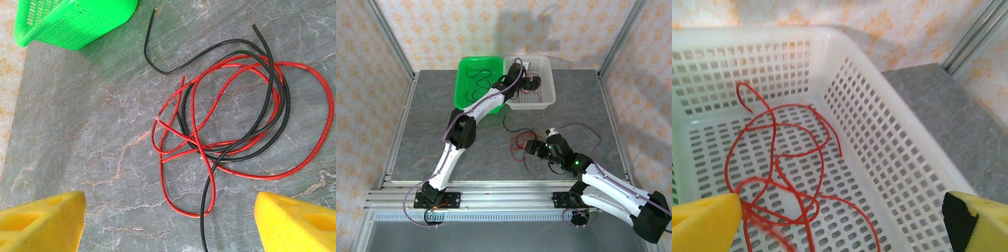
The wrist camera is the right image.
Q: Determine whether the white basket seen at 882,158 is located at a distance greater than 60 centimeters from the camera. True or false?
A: False
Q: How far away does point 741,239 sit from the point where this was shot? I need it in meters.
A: ~0.202 meters
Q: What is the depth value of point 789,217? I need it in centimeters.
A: ~22.4 centimeters
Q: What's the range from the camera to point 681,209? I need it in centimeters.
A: ~7.6 centimeters
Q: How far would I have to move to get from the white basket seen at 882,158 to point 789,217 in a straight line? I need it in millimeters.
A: ~124 millimeters
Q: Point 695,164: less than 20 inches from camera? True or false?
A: True
